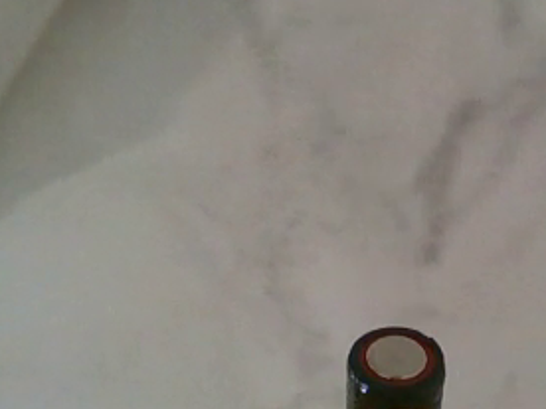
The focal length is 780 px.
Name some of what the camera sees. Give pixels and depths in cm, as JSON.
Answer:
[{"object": "dark battery", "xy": [394, 394], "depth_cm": 7.9}]

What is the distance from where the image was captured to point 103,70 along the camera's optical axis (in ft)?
0.330

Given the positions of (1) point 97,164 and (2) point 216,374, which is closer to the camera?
(1) point 97,164

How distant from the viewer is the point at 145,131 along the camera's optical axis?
0.349ft

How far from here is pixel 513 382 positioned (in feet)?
0.460

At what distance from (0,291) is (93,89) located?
1.51 inches

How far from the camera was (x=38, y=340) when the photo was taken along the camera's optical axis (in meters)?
0.129

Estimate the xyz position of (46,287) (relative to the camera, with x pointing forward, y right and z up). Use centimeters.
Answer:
(12.3, -3.4, -1.2)

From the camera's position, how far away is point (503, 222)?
4.62 inches

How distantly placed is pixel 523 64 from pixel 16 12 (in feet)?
0.204

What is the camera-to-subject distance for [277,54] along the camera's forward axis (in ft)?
0.327

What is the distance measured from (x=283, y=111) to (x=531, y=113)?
3.5cm

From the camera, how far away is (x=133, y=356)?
0.132 meters

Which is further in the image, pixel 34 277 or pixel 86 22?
pixel 34 277

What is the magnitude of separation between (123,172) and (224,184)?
0.014 m

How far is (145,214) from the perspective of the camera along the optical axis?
11.5 cm

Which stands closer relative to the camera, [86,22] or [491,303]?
[86,22]

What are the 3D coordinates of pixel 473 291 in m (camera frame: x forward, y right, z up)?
(0.126, 0.033, -0.014)
